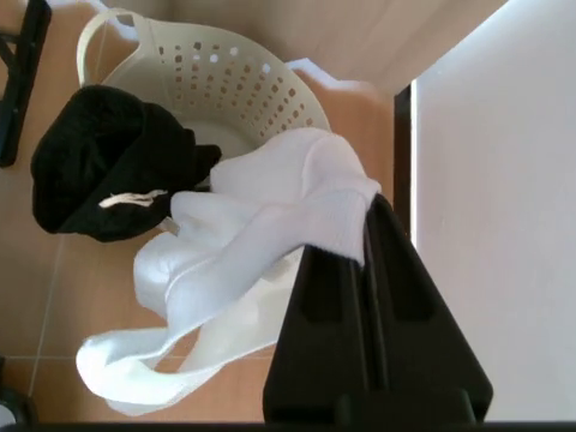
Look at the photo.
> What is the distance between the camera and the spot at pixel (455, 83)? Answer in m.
0.954 meters
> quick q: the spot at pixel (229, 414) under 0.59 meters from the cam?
no
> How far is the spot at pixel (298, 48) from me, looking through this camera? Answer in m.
1.042 meters
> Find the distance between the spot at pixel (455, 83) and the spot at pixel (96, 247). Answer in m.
0.941 meters
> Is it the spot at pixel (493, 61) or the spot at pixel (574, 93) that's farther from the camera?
the spot at pixel (493, 61)
